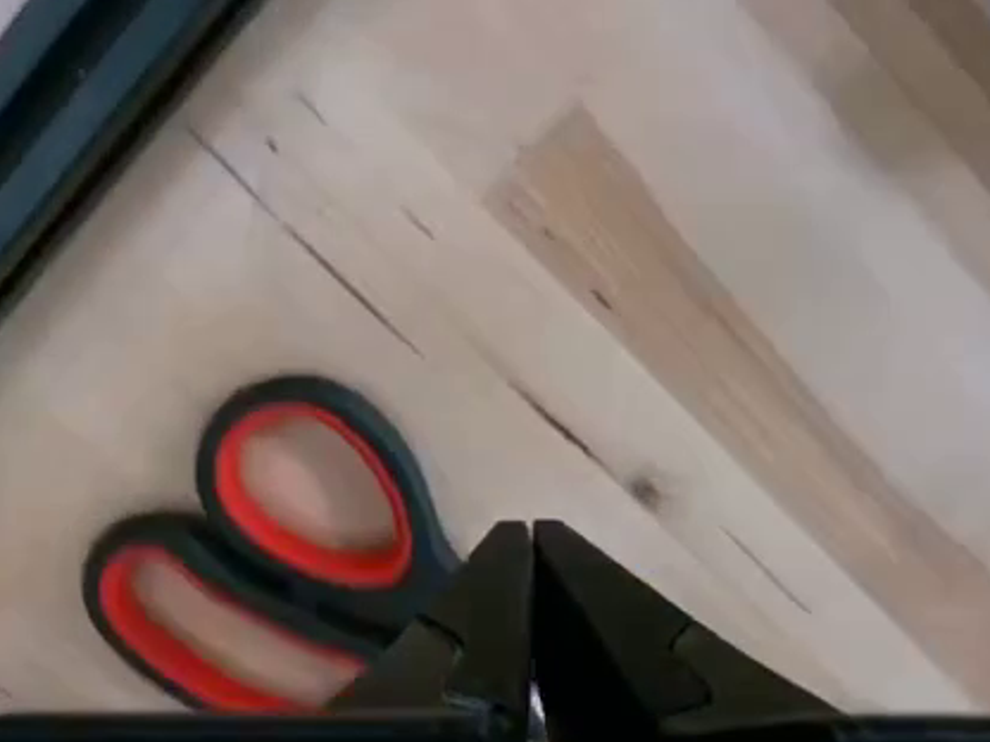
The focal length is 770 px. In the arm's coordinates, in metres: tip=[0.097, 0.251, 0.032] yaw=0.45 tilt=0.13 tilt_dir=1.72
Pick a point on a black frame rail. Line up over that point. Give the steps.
Black frame rail: at (96, 60)
Going straight down, the gripper lands at: (517, 473)
Offset right in the picture ≈ -0.067 m
Offset up in the picture ≈ 0.072 m
Picture right, in the arm's axes = (cos(yaw), sin(yaw)) = (cos(0.45), sin(0.45)) = (0.900, 0.435)
Picture up, in the arm's axes = (-sin(yaw), cos(yaw)) = (-0.435, 0.900)
Move = offset right * picture right + offset up * picture up = -0.067 * (0.900, 0.435) + 0.072 * (-0.435, 0.900) = (-0.092, 0.036) m
Goal = tip + move = (0.097, 0.251) + (-0.092, 0.036) = (0.005, 0.287) m
Length of the move = sqrt((-0.092)^2 + 0.036^2) = 0.099 m
Lined up before moving (within 0.02 m)? 0.099 >= 0.02, so no
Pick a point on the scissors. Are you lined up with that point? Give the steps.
Scissors: at (334, 598)
Going straight down, the gripper lands at: (517, 473)
Offset right in the picture ≈ -0.036 m
Offset up in the picture ≈ -0.025 m
Picture right, in the arm's axes = (cos(yaw), sin(yaw)) = (cos(0.45), sin(0.45)) = (0.900, 0.435)
Picture up, in the arm's axes = (-sin(yaw), cos(yaw)) = (-0.435, 0.900)
Move = offset right * picture right + offset up * picture up = -0.036 * (0.900, 0.435) + (-0.025) * (-0.435, 0.900) = (-0.022, -0.038) m
Goal = tip + move = (0.097, 0.251) + (-0.022, -0.038) = (0.075, 0.213) m
Length of the move = sqrt((-0.022)^2 + (-0.038)^2) = 0.044 m
Lined up (within 0.02 m)? 0.044 >= 0.02, so no
